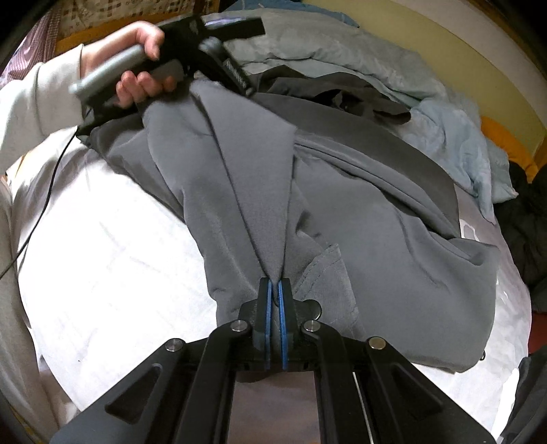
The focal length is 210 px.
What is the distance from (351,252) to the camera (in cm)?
14.0

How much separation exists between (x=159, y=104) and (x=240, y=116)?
0.298ft

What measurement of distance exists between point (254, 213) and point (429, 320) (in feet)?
0.495

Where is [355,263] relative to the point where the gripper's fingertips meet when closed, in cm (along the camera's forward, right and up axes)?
(0.6, 5.4, 1.4)

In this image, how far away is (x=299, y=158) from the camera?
19.0 cm

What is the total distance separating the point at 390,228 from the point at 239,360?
14.8cm

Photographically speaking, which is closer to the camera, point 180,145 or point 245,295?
point 245,295

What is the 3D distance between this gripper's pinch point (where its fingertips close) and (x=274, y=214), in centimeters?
4.6

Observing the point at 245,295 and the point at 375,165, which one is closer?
the point at 245,295

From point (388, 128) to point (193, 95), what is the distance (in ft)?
1.292

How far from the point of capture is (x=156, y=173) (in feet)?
0.478

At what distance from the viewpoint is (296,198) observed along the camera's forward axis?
0.152m

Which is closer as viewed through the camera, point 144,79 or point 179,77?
point 144,79

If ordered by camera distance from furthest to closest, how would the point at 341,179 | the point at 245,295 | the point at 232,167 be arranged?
the point at 341,179
the point at 232,167
the point at 245,295

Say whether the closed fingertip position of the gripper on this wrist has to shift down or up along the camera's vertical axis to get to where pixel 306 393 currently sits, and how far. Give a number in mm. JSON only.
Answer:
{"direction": "down", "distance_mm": 58}

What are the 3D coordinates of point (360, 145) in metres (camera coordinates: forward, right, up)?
(0.255, 0.118, 0.116)

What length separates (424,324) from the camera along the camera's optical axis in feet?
0.370

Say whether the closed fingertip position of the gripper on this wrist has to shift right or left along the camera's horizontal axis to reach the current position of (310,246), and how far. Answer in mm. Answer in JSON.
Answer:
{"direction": "right", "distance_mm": 23}

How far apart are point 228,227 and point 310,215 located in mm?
60

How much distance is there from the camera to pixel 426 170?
246 millimetres

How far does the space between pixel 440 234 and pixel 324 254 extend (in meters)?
0.129

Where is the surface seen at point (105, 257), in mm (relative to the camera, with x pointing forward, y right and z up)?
(120, -127, -20)

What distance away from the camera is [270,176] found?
142mm

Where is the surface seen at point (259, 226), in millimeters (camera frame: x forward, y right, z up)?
(128, -9, 2)

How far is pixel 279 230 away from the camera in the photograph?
129mm

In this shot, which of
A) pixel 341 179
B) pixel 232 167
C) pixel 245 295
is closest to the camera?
pixel 245 295

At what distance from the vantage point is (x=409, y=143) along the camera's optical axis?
14.24 inches
